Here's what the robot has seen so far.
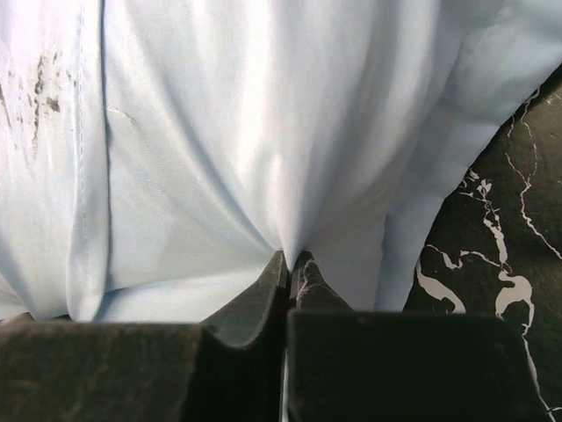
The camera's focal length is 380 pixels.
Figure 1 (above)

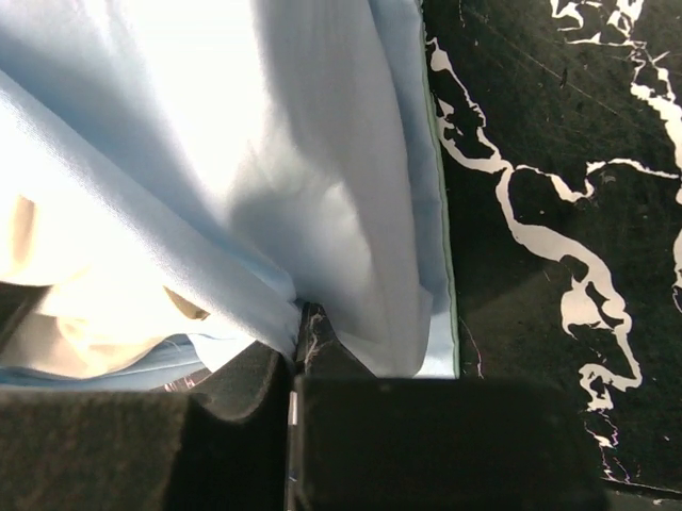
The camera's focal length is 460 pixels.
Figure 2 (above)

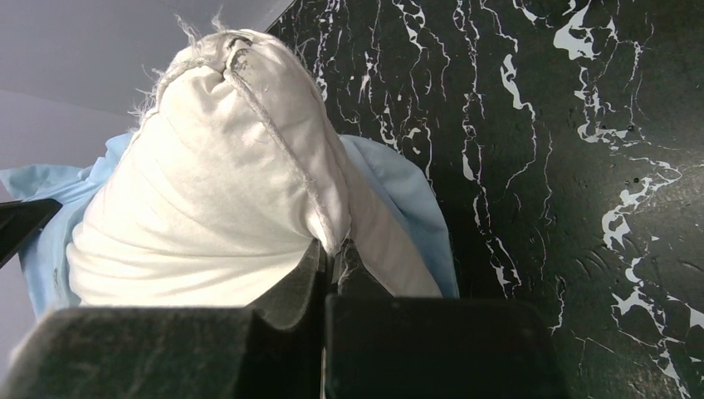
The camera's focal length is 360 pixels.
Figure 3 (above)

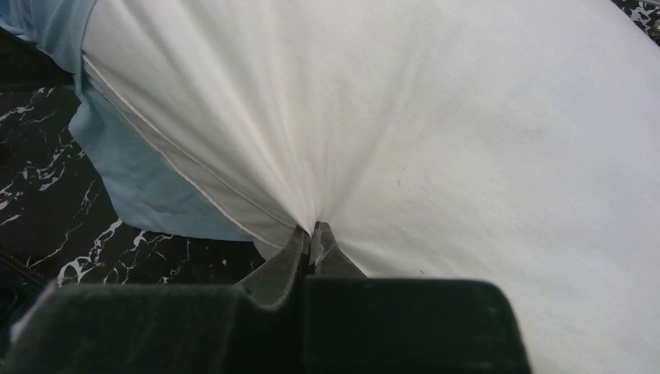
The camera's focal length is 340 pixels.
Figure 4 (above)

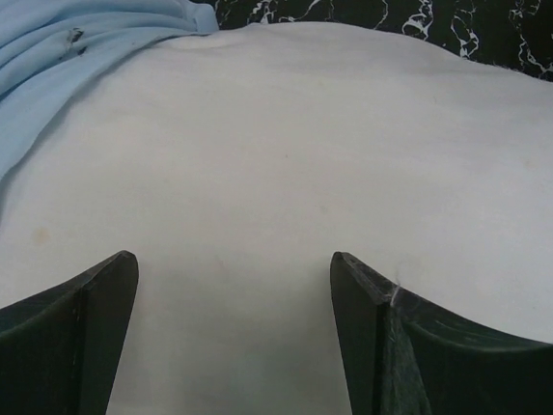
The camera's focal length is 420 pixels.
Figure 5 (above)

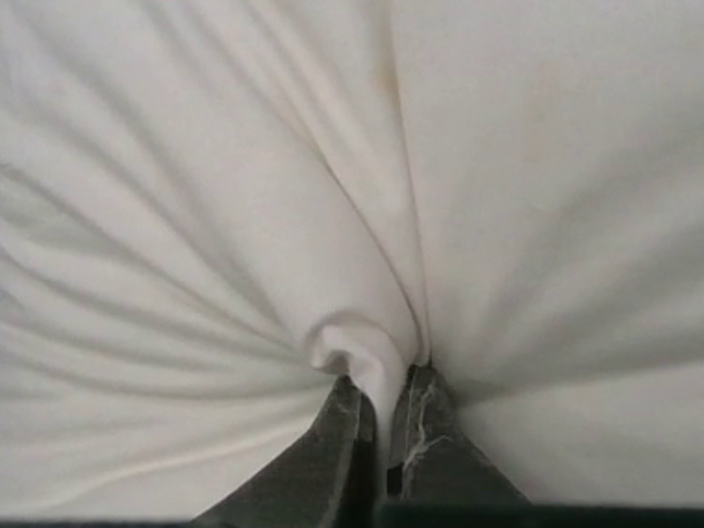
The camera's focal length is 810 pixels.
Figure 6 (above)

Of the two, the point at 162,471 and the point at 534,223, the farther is the point at 162,471.
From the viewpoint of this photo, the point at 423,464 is 4 inches away.
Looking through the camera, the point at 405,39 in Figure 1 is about 5 inches away.
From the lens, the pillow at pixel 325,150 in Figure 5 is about 7 inches away.
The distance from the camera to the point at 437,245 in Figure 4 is 7 inches.
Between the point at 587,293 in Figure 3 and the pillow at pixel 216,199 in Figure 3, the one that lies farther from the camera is the point at 587,293 in Figure 3.
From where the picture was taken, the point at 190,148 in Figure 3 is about 5 inches away.
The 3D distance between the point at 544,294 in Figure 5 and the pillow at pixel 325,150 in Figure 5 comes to 4 inches.
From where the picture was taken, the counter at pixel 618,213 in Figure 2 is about 5 inches away.
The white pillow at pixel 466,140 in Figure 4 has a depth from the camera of 7 inches.
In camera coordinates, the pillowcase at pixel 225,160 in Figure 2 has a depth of 5 inches.
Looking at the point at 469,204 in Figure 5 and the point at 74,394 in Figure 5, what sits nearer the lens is the point at 74,394 in Figure 5.
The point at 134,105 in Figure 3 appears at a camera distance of 34 inches.
